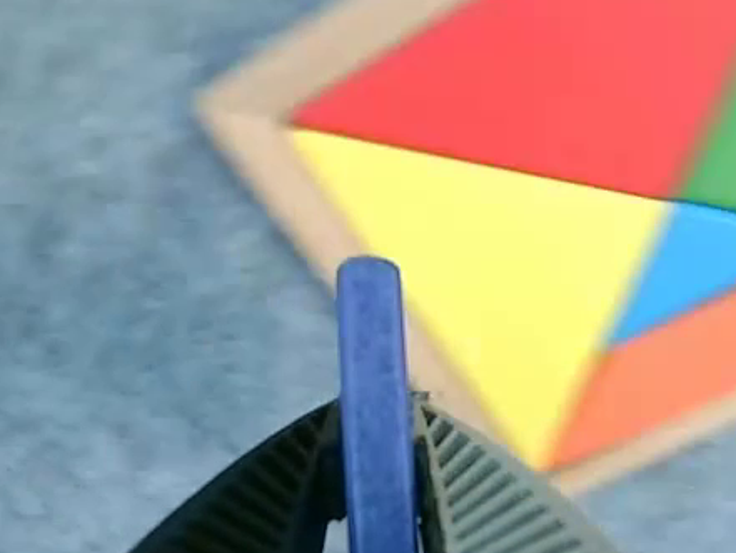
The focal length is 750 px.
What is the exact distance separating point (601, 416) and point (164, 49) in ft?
0.37

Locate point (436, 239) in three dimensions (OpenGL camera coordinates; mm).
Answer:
(12, 7, -136)

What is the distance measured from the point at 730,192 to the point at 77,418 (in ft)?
0.46

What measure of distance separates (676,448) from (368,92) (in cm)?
11.9

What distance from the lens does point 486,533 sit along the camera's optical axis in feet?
0.30

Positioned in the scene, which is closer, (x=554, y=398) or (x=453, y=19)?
(x=453, y=19)

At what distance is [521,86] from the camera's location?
12.2cm

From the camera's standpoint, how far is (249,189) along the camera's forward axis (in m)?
0.14

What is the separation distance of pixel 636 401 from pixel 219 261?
0.09 m

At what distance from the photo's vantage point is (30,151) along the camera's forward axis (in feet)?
0.44

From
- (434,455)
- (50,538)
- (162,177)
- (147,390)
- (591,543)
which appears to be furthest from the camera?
(50,538)

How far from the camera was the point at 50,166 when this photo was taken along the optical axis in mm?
137

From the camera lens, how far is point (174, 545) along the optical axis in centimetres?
9.3

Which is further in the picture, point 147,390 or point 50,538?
point 50,538

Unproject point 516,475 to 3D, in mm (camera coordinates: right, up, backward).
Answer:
(21, -28, -103)

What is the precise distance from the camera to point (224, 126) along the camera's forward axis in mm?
125

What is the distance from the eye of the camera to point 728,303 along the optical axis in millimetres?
146

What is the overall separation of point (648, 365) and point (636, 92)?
0.06 meters

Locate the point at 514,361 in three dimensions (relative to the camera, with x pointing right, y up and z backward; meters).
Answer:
(0.030, -0.017, -0.152)

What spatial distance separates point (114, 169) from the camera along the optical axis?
5.41 inches

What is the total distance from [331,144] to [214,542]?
6.5 centimetres

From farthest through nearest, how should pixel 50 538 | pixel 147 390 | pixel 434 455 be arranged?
pixel 50 538 → pixel 147 390 → pixel 434 455

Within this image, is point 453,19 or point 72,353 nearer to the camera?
point 453,19
